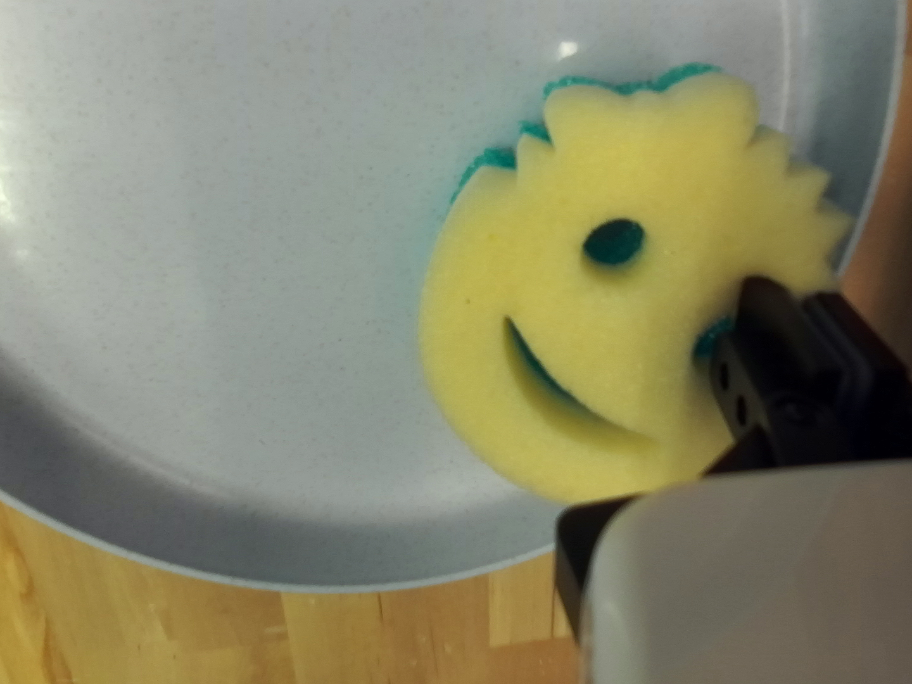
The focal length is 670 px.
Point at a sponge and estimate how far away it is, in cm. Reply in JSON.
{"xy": [581, 310], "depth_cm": 15.3}
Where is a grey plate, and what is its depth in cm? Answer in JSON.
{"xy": [228, 291], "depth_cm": 17.6}
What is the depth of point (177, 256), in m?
0.169
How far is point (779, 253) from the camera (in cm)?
14.8
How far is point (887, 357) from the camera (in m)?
0.119
